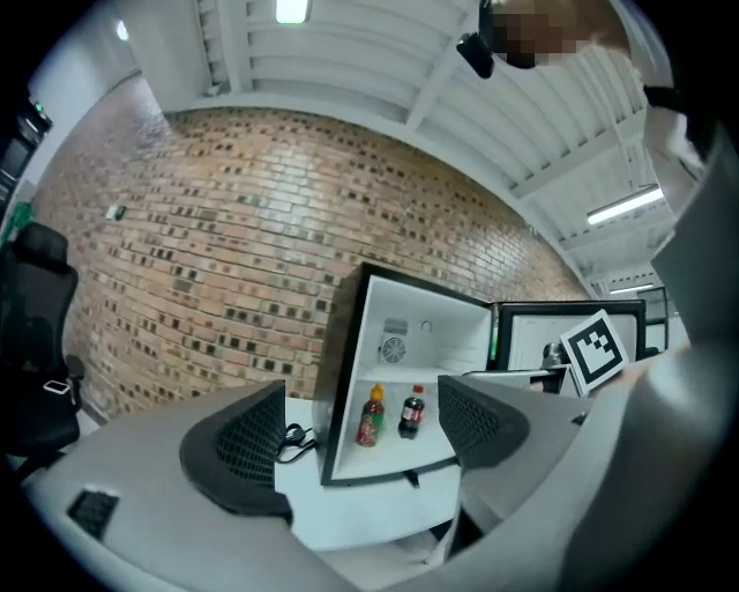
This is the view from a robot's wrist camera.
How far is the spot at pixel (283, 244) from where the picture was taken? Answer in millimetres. 754 mm
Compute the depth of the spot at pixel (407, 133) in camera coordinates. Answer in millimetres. 1112 mm
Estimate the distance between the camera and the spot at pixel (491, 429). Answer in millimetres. 42 mm
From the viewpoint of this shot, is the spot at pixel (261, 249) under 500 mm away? no
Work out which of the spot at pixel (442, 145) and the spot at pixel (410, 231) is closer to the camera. the spot at pixel (410, 231)
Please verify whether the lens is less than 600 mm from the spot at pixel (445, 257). no
